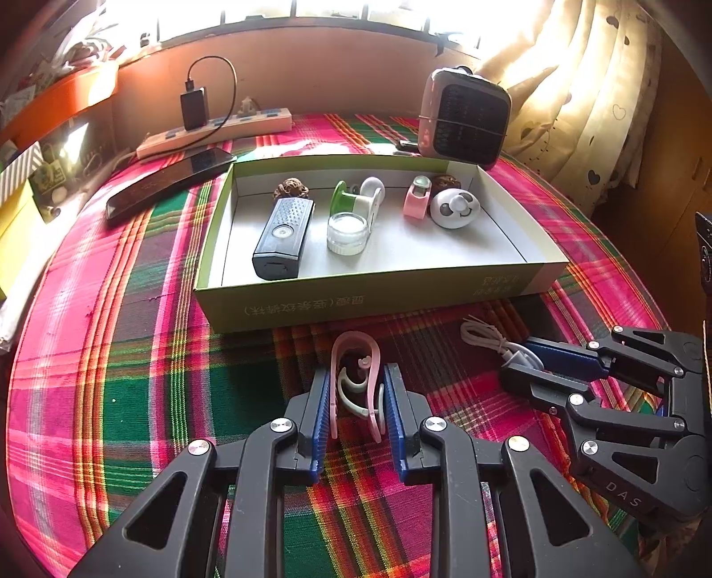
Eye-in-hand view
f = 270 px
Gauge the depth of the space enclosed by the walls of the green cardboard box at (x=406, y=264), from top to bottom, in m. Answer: 0.036
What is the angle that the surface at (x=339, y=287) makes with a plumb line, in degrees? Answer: 0
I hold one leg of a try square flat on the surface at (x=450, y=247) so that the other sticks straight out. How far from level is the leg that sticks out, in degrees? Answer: 89
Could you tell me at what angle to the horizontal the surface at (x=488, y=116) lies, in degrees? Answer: 83
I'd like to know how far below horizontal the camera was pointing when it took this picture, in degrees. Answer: 49
